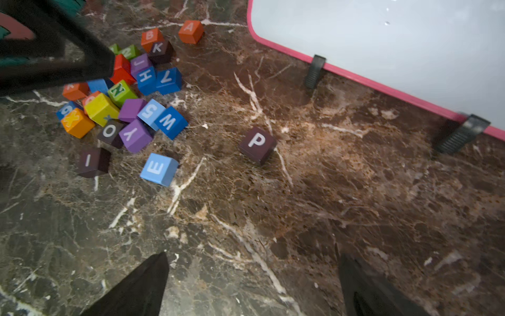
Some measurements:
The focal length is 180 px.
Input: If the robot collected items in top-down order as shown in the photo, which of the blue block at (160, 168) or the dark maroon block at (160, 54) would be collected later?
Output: The blue block
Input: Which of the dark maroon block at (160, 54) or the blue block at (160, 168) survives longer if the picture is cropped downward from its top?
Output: The blue block
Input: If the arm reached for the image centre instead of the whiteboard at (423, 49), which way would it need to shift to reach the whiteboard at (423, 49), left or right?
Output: Right
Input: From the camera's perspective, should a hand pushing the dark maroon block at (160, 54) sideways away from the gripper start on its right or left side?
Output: Right
